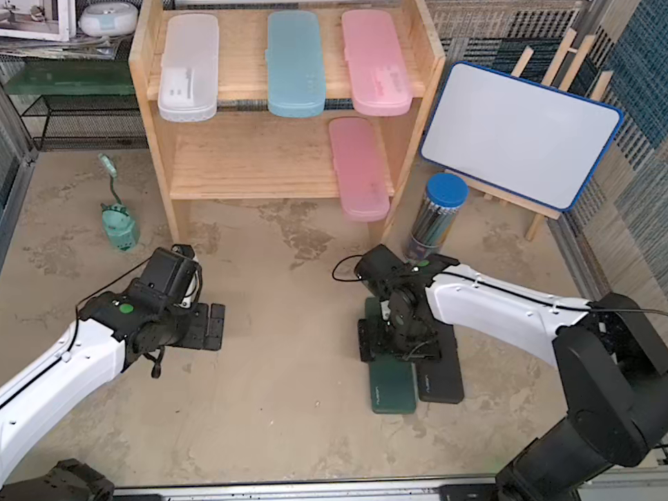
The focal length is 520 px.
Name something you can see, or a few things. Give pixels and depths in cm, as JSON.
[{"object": "white translucent pencil case", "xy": [190, 66], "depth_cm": 70.2}, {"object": "wooden two-tier shelf", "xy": [267, 105], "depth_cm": 66.5}, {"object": "whiteboard on wooden easel", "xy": [475, 118], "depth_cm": 95.2}]
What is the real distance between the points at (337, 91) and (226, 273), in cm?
48.3
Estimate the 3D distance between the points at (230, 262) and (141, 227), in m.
0.204
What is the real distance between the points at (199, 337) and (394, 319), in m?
0.281
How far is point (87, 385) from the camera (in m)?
0.532
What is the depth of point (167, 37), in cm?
75.0
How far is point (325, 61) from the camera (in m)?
0.732
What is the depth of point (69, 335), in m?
0.550
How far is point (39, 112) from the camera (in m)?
1.188
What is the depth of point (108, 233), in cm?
100.7
